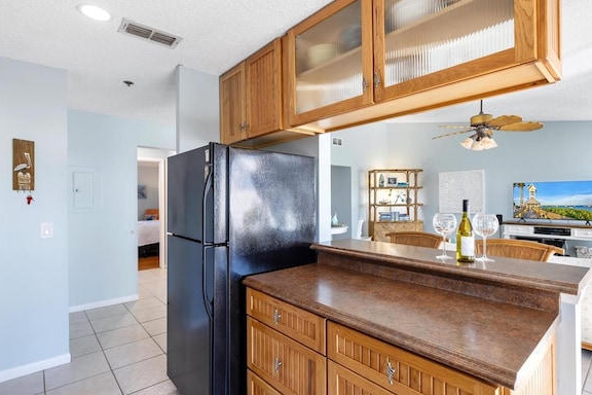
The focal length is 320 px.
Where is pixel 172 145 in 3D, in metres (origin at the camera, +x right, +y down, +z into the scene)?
(-1.76, -0.73, 4.54)

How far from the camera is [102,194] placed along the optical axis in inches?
155

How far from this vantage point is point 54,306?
2.55 meters

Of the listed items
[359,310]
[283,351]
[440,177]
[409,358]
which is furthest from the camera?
[440,177]

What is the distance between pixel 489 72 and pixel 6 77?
3.13 meters

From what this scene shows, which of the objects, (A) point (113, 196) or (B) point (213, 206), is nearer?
(B) point (213, 206)

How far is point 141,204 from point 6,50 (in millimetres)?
6927

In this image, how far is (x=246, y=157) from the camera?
1.88 meters

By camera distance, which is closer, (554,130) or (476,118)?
(476,118)

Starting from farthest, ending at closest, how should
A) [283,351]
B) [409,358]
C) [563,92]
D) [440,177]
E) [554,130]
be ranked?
[440,177], [554,130], [563,92], [283,351], [409,358]

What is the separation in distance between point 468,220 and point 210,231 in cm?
135

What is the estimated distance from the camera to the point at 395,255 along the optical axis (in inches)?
69.5

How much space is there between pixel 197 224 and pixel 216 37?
4.04 ft

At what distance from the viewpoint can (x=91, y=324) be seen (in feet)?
11.1

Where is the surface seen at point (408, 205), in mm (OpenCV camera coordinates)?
(2544, 178, 7302)

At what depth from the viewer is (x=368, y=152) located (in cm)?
757

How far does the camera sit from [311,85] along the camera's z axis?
6.39 ft

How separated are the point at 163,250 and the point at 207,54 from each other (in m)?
4.45

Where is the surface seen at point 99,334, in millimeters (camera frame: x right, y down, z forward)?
(-1935, 1349, 3107)

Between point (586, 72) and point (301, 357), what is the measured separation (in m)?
3.87

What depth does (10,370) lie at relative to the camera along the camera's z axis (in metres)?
2.36

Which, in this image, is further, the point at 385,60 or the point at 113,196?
the point at 113,196

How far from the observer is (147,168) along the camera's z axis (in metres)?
9.03
